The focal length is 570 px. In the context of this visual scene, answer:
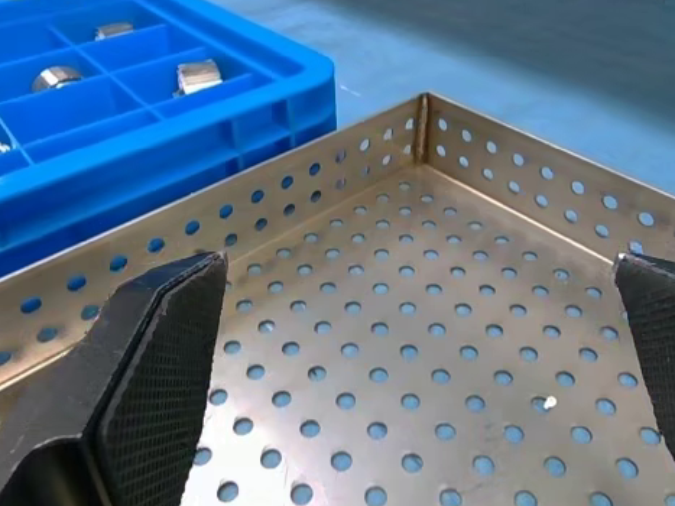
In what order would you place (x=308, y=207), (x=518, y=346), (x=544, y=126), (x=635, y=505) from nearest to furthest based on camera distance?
(x=635, y=505) → (x=518, y=346) → (x=308, y=207) → (x=544, y=126)

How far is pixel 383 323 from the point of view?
0.688ft

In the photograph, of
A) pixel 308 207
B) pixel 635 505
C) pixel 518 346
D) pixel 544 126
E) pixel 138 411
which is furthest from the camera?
pixel 544 126

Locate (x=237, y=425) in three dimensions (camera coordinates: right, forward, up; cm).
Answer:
(-3.1, 18.0, -5.3)

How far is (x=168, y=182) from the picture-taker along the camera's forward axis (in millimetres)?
220

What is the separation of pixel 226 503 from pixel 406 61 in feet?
1.021

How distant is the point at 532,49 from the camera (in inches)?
15.56

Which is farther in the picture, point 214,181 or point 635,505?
point 214,181

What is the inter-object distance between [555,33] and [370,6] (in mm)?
155

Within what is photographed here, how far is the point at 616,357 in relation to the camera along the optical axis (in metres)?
0.192

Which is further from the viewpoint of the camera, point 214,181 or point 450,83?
point 450,83

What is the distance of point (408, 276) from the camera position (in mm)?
226

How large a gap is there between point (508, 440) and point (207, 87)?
0.206 metres

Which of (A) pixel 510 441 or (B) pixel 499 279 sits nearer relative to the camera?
(A) pixel 510 441

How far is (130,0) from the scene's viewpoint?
359 millimetres

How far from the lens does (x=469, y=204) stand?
257 mm

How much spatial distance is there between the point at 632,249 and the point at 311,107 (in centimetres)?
14.4

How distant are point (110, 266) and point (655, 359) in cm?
17.2

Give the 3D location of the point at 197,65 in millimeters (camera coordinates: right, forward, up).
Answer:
(-74, 298, 99)

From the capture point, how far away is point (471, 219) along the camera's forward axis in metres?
0.249

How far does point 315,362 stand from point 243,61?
16.4 cm

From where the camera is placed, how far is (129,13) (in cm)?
36.4

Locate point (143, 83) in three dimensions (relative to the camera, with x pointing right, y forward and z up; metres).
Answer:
(-0.104, 0.303, 0.091)
